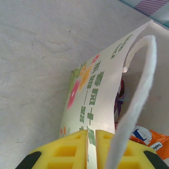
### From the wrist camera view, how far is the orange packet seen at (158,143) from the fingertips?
0.133 m.

